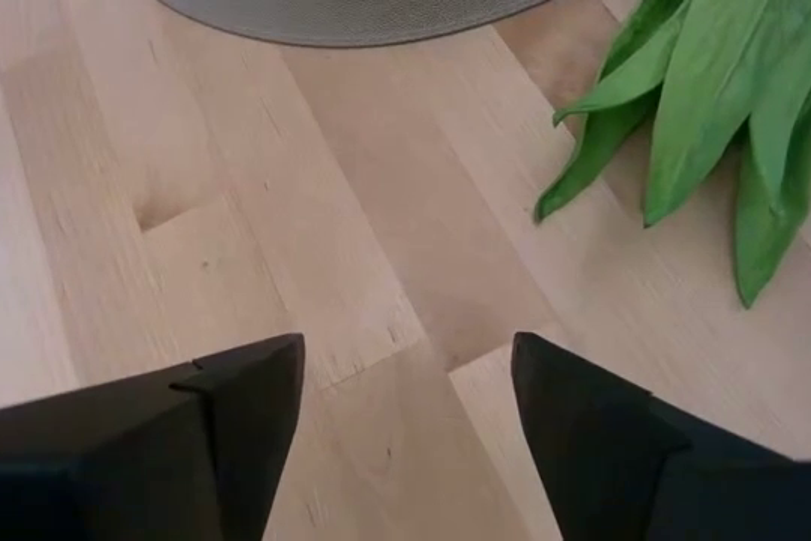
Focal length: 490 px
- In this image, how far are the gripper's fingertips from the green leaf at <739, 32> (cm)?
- 16.5 cm
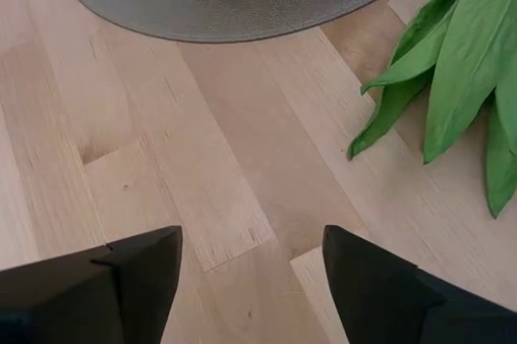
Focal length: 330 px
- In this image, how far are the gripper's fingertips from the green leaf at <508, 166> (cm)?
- 15.8 cm
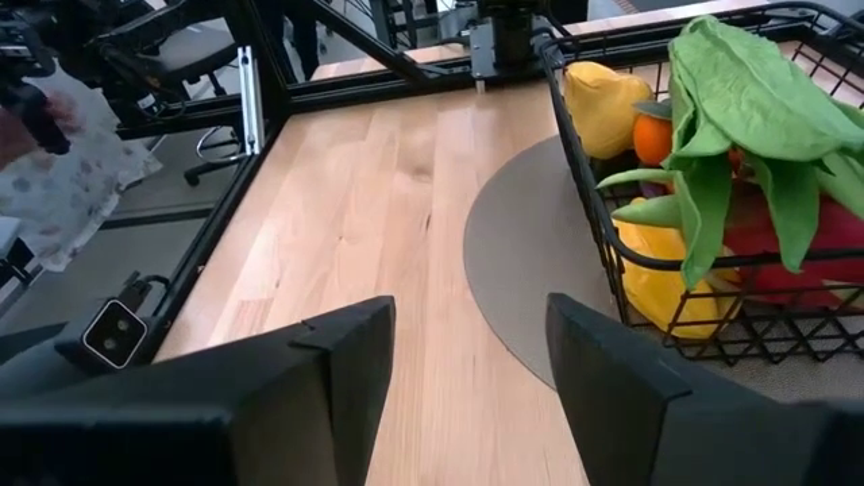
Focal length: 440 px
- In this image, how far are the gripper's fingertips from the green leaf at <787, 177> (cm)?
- 16.3 cm
